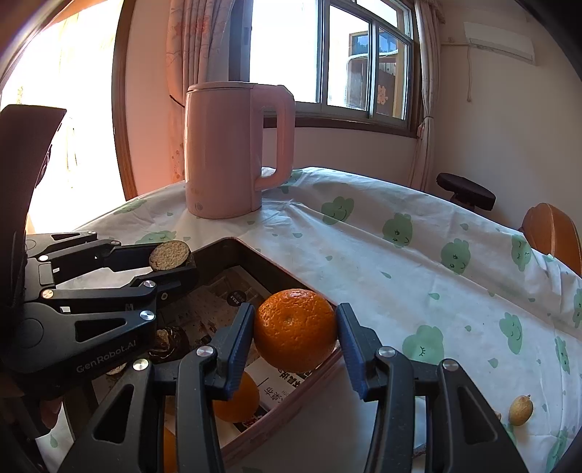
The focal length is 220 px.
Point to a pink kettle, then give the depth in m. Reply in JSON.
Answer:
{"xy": [229, 152], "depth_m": 0.295}

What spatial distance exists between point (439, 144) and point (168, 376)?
258.5cm

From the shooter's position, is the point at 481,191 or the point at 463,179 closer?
the point at 481,191

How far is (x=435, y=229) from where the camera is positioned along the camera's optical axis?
0.26 metres

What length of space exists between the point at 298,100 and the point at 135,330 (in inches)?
55.81

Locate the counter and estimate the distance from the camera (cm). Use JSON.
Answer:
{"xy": [418, 276], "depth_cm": 23.4}

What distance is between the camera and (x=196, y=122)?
10.57 inches

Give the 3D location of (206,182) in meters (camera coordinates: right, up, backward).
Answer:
(-0.133, 0.105, -0.314)

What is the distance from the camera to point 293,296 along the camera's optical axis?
0.12m

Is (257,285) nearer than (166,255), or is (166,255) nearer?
(166,255)

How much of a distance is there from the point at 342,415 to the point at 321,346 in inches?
2.78

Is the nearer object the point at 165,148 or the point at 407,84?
the point at 165,148

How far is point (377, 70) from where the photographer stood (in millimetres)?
1227

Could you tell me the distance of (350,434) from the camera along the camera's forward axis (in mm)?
105

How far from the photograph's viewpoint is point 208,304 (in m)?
0.20

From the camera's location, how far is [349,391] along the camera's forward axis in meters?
0.13

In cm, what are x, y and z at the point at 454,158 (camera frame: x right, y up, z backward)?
(165.2, 94.8, -171.3)

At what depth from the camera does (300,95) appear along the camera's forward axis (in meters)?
1.11

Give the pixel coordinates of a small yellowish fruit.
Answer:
(521, 409)

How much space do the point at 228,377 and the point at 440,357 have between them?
0.17m
